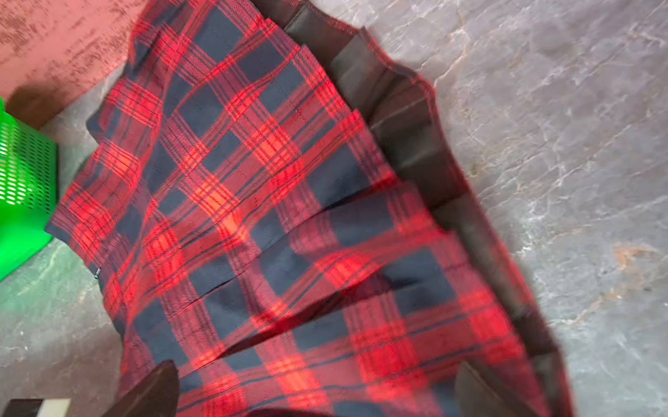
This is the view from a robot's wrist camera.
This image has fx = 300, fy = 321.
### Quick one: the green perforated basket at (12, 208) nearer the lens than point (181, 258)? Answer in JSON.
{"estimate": false}

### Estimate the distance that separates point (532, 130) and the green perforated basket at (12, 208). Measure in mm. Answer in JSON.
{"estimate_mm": 621}

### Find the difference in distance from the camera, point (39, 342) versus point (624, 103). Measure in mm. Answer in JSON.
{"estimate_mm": 193}

